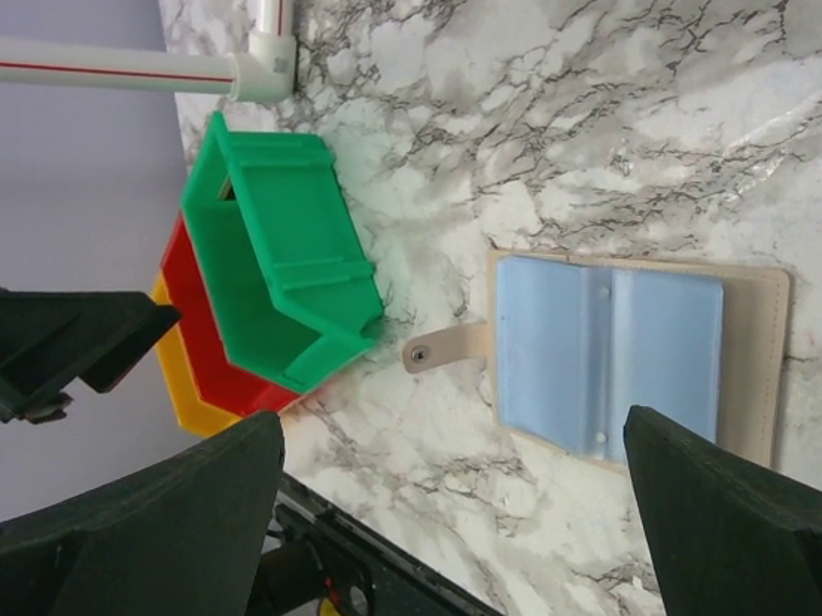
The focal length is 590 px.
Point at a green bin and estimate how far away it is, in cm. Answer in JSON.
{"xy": [282, 259], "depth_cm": 37.4}
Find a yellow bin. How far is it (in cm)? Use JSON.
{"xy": [198, 418], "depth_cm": 64.8}
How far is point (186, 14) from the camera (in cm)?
59.7
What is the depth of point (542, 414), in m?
0.305
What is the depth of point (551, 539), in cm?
33.5
